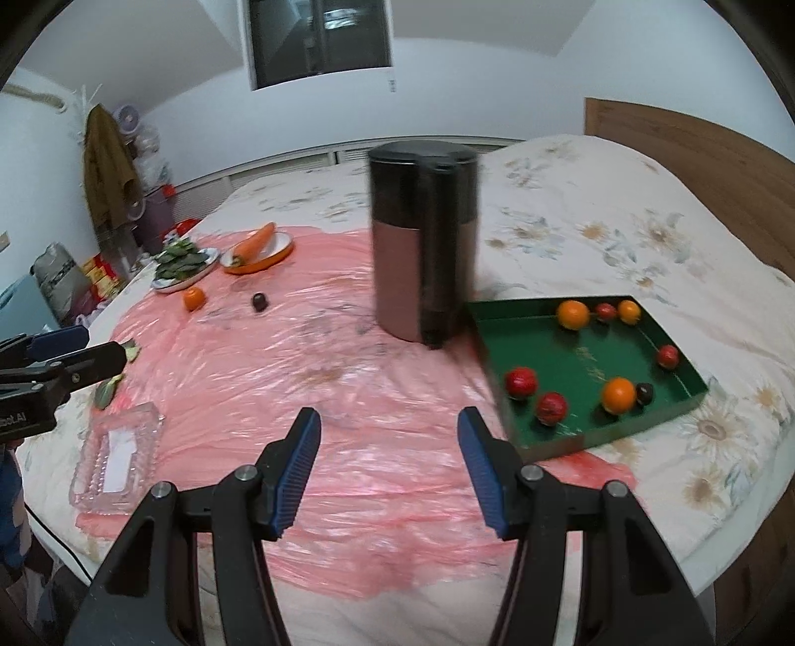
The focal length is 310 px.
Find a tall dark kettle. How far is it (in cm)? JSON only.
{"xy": [415, 238], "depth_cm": 31.1}
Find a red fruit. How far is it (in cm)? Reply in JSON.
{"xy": [520, 382], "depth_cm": 28.2}
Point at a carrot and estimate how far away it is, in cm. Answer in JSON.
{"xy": [247, 250], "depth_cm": 56.8}
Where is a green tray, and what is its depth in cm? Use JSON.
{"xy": [517, 333], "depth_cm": 37.9}
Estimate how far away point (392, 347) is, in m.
0.382
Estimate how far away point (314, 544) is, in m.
0.189
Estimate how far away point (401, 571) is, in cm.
17.1
